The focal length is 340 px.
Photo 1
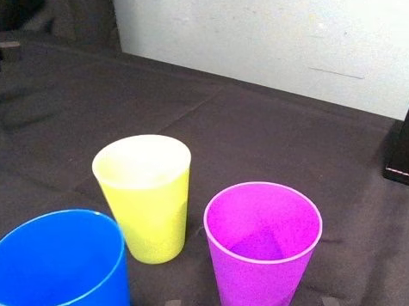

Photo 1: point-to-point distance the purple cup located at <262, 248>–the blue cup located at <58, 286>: 0.13 m.
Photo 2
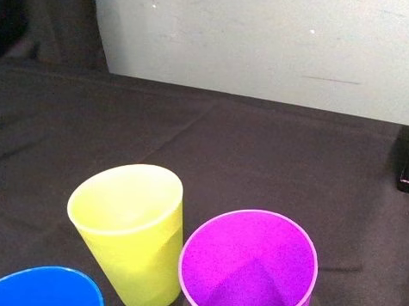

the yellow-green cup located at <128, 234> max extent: 0.09 m.
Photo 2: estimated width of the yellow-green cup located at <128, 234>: 0.05 m.
